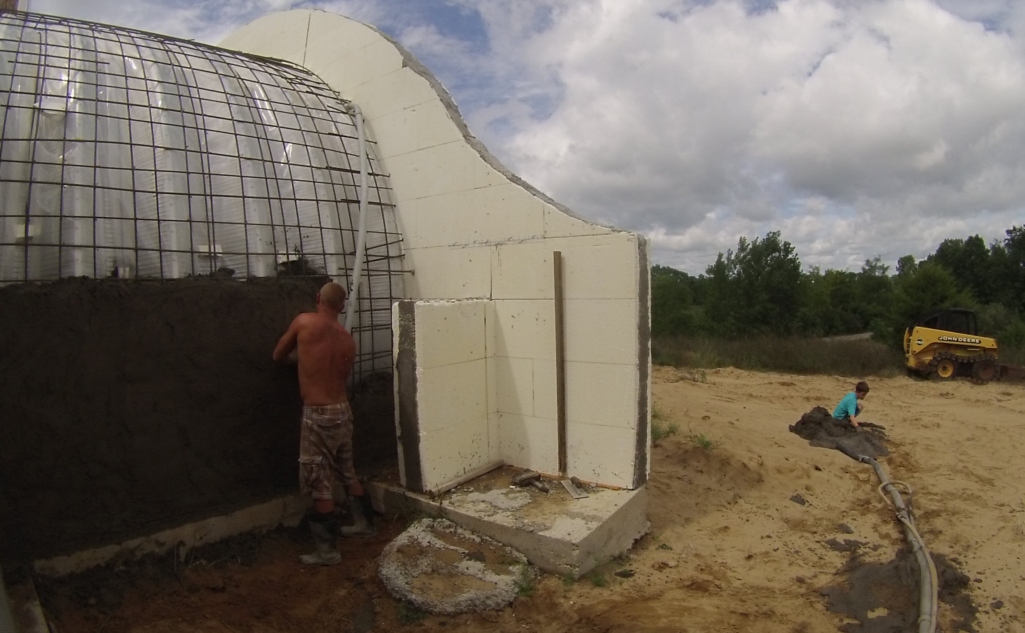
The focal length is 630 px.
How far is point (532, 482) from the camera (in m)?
5.11
